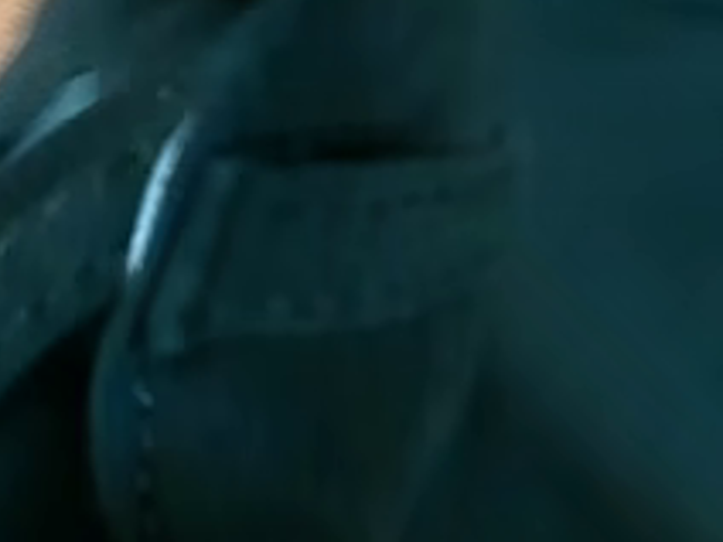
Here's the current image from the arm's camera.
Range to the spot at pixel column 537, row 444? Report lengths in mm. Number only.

289

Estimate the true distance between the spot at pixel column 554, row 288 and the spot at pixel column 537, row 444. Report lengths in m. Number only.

0.04

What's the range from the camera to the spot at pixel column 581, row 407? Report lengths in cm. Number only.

29

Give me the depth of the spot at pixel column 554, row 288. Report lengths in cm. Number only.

28

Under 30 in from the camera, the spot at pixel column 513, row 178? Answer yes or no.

yes

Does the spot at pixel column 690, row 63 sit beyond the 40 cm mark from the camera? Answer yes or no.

no

